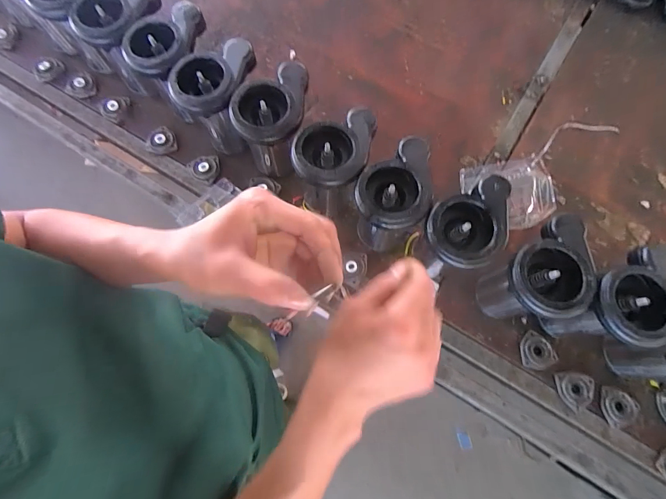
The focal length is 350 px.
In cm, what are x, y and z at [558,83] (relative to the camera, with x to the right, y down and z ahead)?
(55.1, -40.6, 84.5)

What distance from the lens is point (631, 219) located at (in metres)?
0.758

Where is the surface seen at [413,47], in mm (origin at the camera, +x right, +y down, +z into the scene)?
(204, -516, 882)

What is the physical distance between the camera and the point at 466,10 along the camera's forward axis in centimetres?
91.1

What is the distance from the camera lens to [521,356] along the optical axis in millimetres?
660

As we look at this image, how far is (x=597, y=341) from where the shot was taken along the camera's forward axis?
2.285ft

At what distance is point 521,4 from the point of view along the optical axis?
922 millimetres

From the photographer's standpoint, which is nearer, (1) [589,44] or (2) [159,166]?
(2) [159,166]

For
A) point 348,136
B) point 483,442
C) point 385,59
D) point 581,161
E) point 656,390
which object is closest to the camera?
point 348,136

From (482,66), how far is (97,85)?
0.946 meters

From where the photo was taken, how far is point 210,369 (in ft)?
1.357

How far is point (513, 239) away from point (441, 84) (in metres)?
0.426

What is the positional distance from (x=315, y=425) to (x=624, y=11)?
4.173 feet

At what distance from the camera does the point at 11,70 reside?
0.880 meters

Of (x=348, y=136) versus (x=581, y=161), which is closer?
(x=348, y=136)

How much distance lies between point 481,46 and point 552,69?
0.182 m

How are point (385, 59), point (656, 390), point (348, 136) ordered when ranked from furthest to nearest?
point (385, 59) > point (656, 390) > point (348, 136)

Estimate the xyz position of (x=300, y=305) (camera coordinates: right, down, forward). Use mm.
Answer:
(-21, 37, 229)

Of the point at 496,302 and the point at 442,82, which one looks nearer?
the point at 496,302

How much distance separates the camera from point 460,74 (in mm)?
852

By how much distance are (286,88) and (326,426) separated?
1.815 ft

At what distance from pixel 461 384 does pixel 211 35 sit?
3.226ft

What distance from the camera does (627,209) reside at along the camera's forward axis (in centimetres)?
76.2
